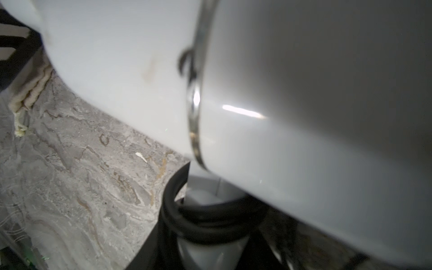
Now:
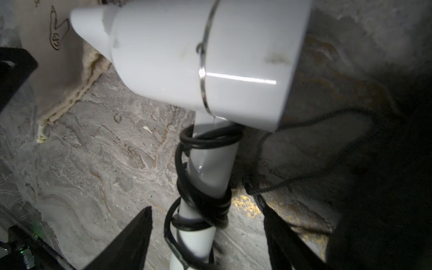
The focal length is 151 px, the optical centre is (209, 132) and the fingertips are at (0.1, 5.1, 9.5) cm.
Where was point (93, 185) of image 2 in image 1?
[82, 216]
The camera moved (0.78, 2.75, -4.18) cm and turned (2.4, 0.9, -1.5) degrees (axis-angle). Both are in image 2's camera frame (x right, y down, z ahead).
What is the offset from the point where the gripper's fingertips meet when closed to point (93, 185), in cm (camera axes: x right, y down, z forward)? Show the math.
Same point in image 1: (82, 216)
Lens distortion: small
Without the rotation = (82, 216) rotated by (-2.4, -0.9, 1.5) degrees = (72, 222)
Parallax in y = 222 - 185 = 37 px
Pixels from centre = 222 - 132 = 90 px
Depth = (focal length * move down - pixels from centre * move ahead) / parallax = (151 * 2.75 - 90 * (-4.18)) / 37 = (415.25 - (-376.2)) / 37 = 791.45 / 37 = 21.4 cm
Right of the camera ~ -16.4 cm
Down from the camera ~ 7.1 cm
Offset = (right, down, depth) - fingertips = (-16.4, 7.1, 21.4) - (0.1, 5.1, 9.5) = (-16.5, 2.0, 11.9) cm
If I closed now, would that point be between the fingertips? no
